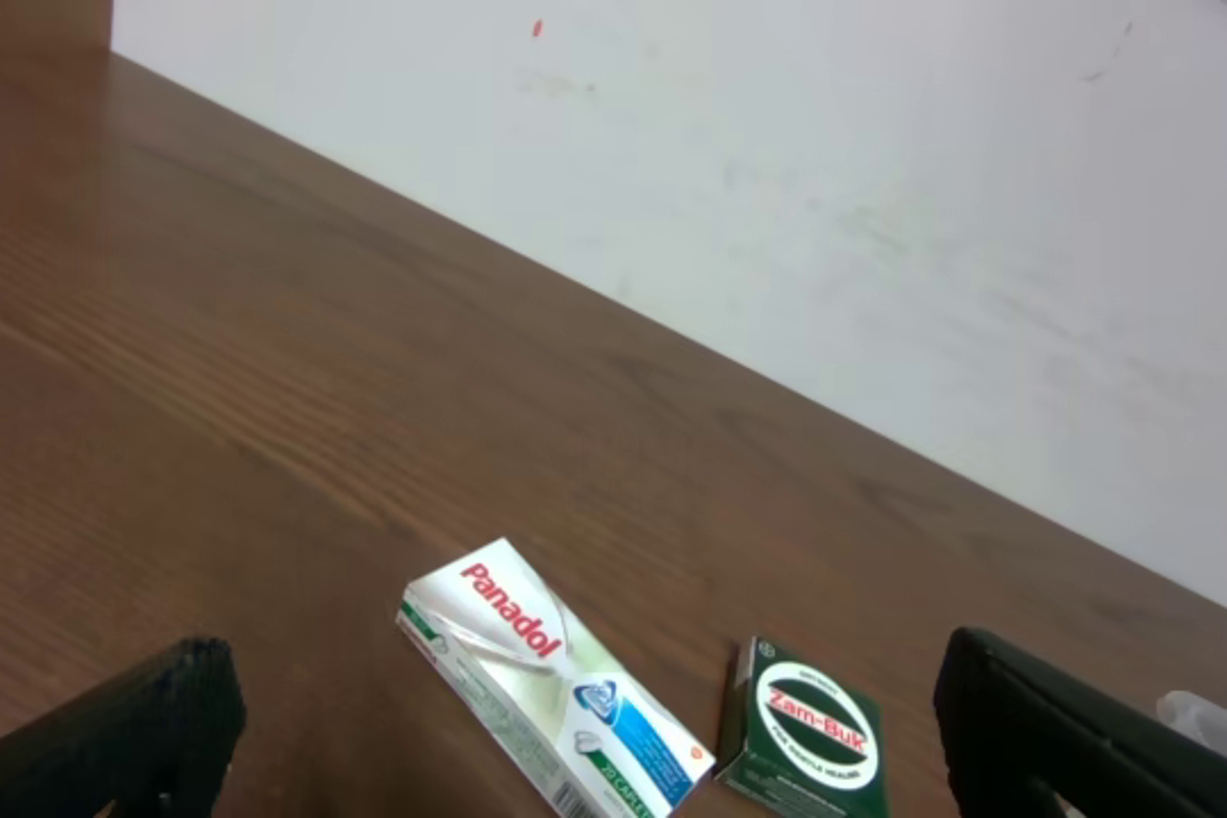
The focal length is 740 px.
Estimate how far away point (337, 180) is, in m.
0.604
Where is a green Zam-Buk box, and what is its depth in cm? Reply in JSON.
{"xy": [800, 753], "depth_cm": 28.4}
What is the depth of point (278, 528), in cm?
30.7
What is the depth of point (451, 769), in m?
0.253
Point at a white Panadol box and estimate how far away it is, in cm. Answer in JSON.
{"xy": [607, 757], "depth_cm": 24.5}
